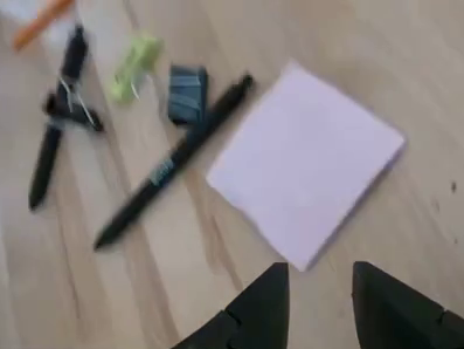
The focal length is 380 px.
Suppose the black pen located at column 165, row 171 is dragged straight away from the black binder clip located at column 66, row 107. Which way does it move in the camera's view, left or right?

right

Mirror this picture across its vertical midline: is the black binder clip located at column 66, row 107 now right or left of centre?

right

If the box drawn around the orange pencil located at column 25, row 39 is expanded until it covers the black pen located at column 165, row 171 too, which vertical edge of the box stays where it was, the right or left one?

left

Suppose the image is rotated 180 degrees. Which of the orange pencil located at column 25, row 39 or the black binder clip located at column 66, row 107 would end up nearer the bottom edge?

the orange pencil

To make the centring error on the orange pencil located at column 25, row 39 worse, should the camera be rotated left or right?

right

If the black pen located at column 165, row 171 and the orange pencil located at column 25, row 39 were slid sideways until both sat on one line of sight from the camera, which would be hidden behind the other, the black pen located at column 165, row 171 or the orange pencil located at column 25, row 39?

the orange pencil

